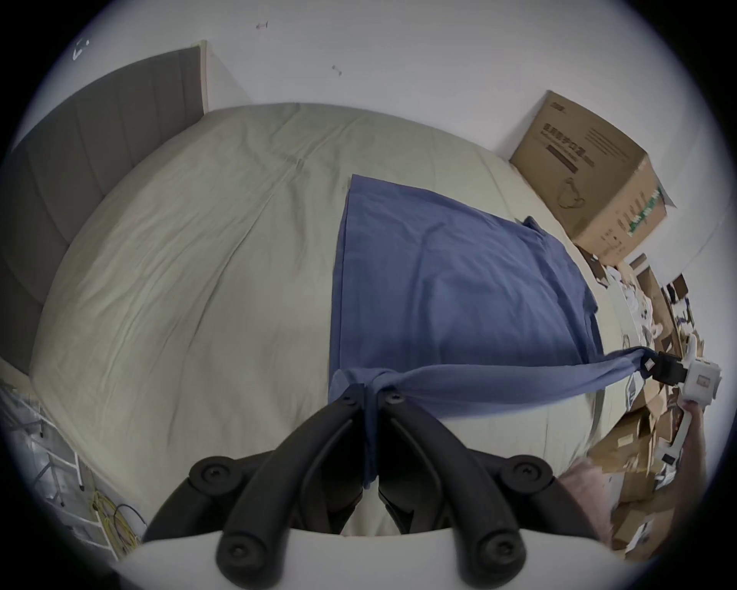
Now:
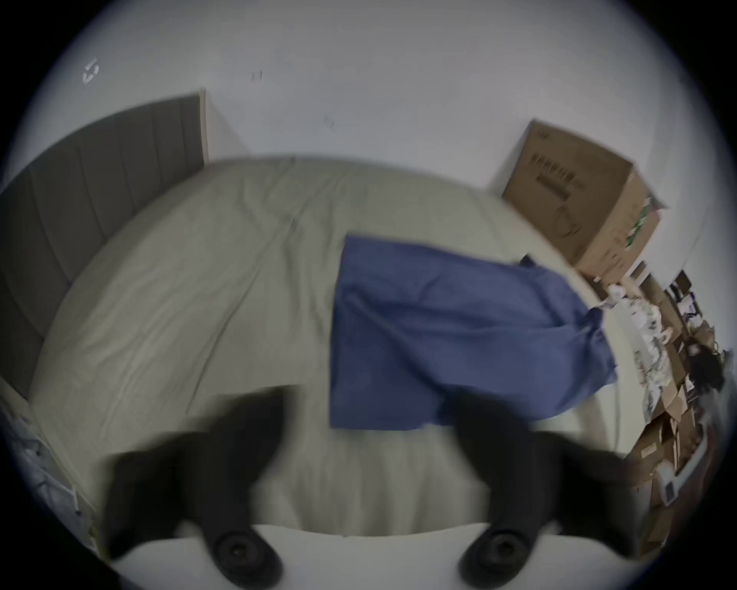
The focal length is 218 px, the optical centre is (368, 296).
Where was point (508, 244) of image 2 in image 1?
[511, 204]
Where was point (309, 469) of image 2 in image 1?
[310, 398]
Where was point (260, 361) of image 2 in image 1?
[265, 292]
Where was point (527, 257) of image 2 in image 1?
[529, 219]
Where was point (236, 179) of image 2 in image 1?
[238, 125]
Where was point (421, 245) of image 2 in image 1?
[426, 193]
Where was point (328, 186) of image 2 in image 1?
[333, 131]
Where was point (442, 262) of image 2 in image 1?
[446, 210]
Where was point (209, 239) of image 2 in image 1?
[212, 180]
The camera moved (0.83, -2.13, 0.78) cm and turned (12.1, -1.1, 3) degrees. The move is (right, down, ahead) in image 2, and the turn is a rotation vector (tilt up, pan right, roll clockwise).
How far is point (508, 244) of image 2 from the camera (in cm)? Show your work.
In image 1: (511, 204)
Lens distortion: too large to triangulate
Depth by eye ~ 49.8 cm
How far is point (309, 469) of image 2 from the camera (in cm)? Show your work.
In image 1: (310, 398)
Lens distortion: too large to triangulate
Depth by eye ~ 14.3 cm
